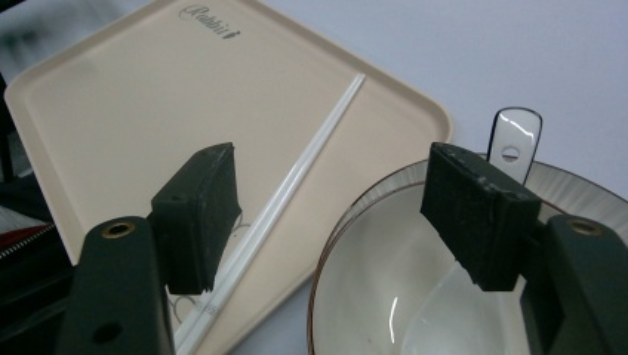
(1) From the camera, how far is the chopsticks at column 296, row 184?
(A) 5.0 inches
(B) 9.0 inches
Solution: B
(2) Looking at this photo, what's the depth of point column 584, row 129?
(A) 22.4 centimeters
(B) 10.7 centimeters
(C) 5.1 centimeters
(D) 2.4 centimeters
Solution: A
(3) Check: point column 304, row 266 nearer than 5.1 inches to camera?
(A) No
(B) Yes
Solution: A
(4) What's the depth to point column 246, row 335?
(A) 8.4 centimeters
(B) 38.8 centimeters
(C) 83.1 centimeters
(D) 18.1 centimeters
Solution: D
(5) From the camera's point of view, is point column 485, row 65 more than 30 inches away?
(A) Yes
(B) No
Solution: B
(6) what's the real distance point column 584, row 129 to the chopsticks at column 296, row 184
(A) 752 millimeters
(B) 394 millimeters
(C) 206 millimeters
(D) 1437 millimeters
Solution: C
